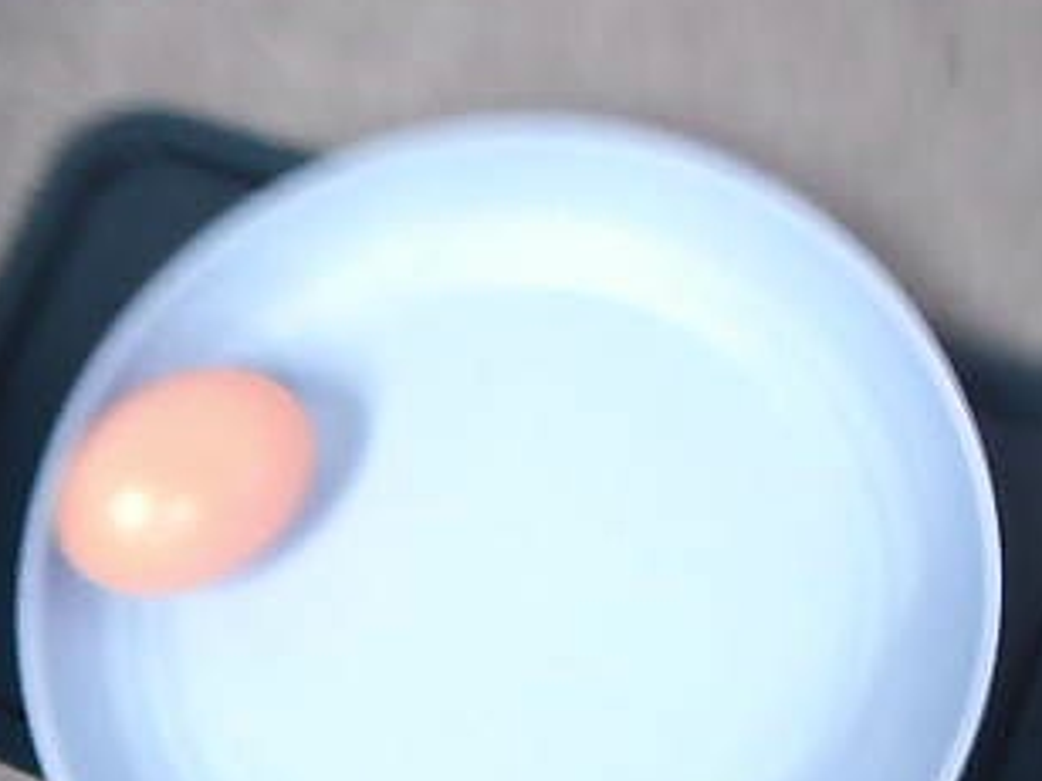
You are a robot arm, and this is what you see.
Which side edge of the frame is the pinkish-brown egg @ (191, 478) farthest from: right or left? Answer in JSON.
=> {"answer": "right"}
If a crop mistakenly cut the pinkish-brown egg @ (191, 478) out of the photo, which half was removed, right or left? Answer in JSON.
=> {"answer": "left"}
